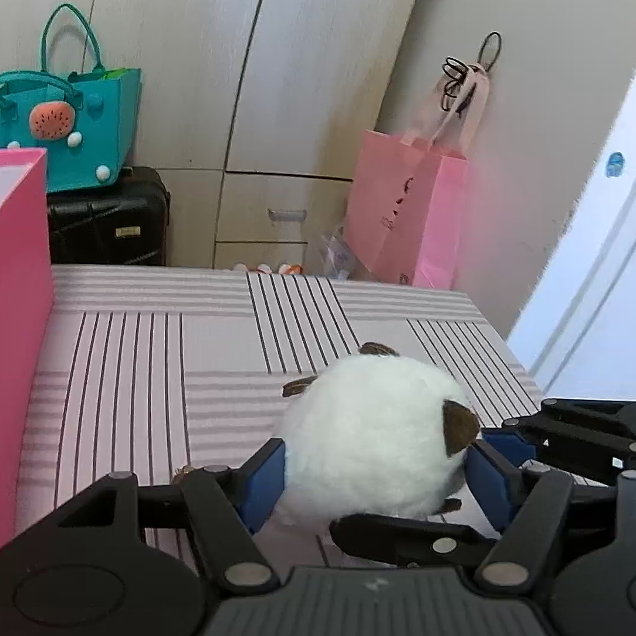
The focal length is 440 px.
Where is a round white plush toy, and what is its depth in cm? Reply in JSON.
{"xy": [374, 441], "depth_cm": 14.2}
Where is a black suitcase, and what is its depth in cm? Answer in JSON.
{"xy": [110, 224], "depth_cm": 66.4}
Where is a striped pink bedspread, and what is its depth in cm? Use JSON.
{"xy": [145, 359], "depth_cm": 24.4}
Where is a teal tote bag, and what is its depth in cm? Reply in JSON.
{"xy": [57, 124], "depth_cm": 50.1}
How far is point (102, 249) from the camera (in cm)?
68.2
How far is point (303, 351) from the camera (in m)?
0.297
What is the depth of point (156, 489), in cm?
9.3
